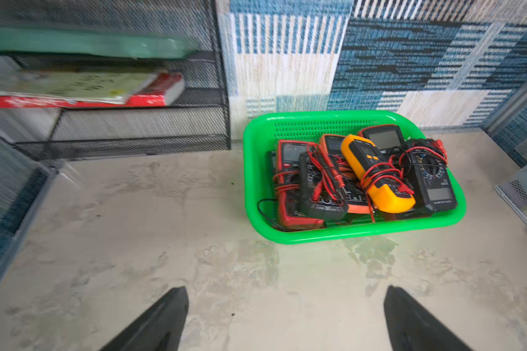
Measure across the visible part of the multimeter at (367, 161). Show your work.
Actual size ≈ 14.2 cm
Edges: (348, 135), (404, 211)
Apparent size = sqrt((404 - 348)^2 + (211 - 135)^2) = 94 px
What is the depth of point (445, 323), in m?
0.326
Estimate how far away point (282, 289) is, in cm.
33.4
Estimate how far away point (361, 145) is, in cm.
34.7
